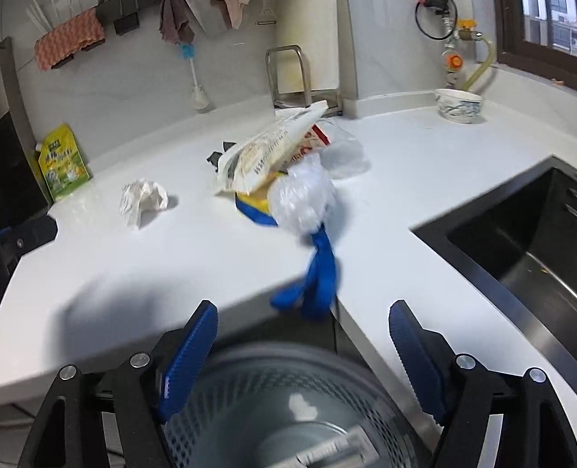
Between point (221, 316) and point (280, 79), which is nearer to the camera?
point (221, 316)

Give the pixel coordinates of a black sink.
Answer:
[568, 258]

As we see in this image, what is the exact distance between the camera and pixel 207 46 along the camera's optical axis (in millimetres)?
536

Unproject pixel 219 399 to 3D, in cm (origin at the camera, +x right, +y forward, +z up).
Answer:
(-8.0, 26.0, -18.6)

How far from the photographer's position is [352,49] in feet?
1.435

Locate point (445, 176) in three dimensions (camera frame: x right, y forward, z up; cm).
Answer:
(19.7, 29.9, 7.4)

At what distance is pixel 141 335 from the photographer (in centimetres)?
18.7

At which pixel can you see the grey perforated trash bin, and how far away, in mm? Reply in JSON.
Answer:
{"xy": [231, 391], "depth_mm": 263}

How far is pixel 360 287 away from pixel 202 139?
51.4cm

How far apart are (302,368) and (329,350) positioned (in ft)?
0.114

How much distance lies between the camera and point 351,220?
0.848ft

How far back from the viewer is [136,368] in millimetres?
67

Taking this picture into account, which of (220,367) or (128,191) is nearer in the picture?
(220,367)

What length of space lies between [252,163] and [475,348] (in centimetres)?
25.0

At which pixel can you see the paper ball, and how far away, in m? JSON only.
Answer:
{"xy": [142, 200], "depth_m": 0.313}

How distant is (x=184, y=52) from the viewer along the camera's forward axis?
51.6 centimetres

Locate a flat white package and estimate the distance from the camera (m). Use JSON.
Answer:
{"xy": [315, 462], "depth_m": 0.254}

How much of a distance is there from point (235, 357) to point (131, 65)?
673 millimetres

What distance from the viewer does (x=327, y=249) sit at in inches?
8.47

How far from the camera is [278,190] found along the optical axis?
0.207m
